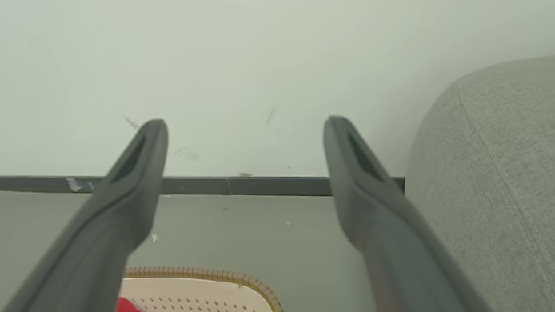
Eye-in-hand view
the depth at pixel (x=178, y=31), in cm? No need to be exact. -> 57 cm
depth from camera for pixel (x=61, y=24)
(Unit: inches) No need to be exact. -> 23 in
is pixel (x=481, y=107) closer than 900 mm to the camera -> yes
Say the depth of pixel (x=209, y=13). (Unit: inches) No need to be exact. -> 22 in
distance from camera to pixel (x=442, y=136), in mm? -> 410 mm
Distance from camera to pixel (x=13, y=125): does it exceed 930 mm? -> no
